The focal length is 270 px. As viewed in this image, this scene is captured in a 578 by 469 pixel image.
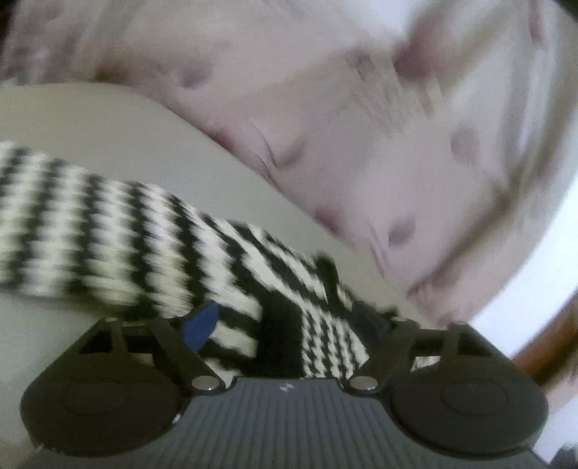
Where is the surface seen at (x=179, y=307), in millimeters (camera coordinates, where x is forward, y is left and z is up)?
(172, 73, -44)

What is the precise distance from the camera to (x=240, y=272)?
0.235 m

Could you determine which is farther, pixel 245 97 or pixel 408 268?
pixel 408 268

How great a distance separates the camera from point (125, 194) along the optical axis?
0.214 meters

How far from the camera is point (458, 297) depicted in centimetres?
55.8

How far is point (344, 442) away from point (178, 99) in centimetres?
55.9

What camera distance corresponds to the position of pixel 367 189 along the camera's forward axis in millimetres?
478

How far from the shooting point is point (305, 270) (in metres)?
0.330

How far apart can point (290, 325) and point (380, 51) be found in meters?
0.465

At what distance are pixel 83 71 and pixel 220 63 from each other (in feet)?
0.973

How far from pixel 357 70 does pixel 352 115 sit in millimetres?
97

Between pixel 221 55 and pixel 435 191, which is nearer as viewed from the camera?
pixel 221 55

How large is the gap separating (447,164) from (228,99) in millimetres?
438

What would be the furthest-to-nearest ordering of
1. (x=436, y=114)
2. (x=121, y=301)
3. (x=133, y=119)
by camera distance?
(x=436, y=114) → (x=133, y=119) → (x=121, y=301)

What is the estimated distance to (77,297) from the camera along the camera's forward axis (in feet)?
0.405

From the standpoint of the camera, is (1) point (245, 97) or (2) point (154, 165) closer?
(2) point (154, 165)

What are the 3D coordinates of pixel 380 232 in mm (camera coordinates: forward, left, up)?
(531, -195, 22)

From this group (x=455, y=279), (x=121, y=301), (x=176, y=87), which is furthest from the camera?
(x=455, y=279)

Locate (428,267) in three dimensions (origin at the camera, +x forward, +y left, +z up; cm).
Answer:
(55.6, -33.1, -5.6)

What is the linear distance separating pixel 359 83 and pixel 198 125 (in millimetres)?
306

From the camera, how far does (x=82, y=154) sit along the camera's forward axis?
0.673ft

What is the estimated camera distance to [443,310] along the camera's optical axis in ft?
1.927

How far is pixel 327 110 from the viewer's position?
1.356 ft
